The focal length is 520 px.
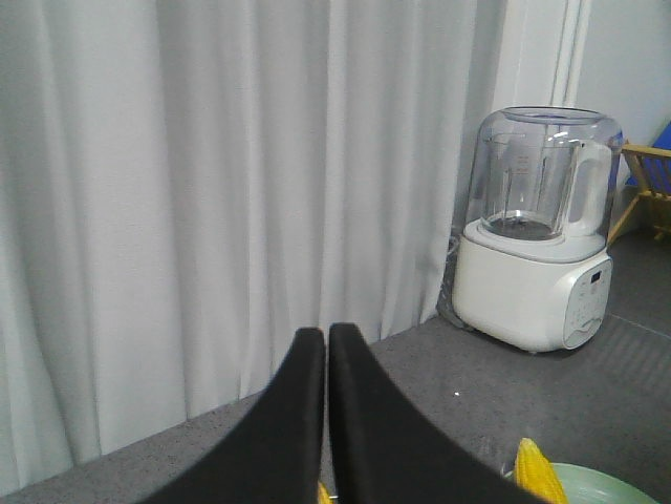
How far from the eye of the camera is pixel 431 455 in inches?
2.64

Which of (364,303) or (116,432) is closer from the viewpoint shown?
(116,432)

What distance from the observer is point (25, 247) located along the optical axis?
495 millimetres

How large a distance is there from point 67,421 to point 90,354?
3.12 inches

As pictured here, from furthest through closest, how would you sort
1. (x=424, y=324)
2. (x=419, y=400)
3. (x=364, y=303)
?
1. (x=424, y=324)
2. (x=364, y=303)
3. (x=419, y=400)

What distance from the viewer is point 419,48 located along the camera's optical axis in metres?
0.695

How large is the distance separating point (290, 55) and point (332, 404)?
0.548m

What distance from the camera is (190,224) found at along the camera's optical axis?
0.604 meters

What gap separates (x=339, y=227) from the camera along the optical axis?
0.701 meters

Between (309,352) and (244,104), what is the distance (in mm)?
501

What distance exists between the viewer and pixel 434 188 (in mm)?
811

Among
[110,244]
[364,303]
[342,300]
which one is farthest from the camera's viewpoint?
[364,303]

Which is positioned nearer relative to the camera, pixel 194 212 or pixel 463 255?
pixel 194 212

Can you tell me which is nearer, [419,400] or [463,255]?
[419,400]

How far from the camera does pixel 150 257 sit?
0.558 metres

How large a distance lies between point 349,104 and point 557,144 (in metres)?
0.322

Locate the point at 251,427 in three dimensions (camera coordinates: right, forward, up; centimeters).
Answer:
(-1.0, 7.5, -2.9)

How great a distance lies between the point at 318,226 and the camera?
0.700m

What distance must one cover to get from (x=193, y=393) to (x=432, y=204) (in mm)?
446

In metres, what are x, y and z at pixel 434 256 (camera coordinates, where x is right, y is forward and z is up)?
(0.185, 0.866, -0.050)

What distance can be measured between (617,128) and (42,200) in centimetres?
73.5

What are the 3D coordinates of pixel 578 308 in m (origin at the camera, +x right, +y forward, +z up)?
(0.370, 0.762, -0.119)

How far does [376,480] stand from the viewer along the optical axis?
6.2cm
